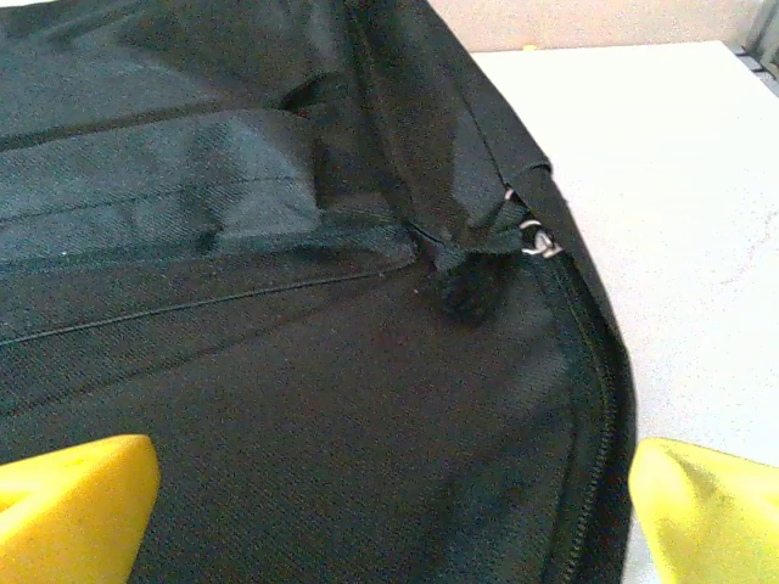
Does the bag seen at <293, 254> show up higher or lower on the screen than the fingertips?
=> The bag seen at <293, 254> is higher in the photo.
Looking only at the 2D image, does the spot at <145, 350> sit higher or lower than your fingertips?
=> The spot at <145, 350> is higher in the 2D image.
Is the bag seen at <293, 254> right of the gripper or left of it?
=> Left, I think.
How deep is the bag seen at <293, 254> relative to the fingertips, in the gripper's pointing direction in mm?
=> Looks like 103 mm.
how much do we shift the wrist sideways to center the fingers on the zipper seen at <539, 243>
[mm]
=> Something like 50 mm to the right.
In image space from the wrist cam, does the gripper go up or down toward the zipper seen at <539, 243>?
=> Up, in its own frame.
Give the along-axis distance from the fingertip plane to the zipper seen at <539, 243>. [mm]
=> About 87 mm along the axis.
